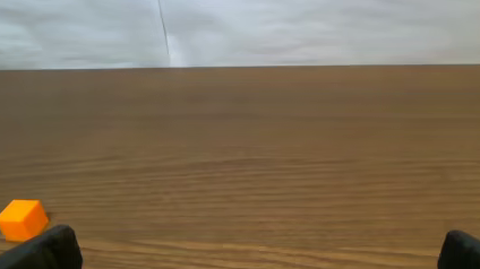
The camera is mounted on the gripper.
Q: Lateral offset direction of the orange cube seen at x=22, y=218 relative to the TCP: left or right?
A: Left.
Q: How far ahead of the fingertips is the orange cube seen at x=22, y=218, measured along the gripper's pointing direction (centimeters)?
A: 17.1 centimeters.
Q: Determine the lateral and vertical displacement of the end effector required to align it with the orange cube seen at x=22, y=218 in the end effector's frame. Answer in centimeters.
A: 20.9 centimeters to the left, then 14.3 centimeters down.
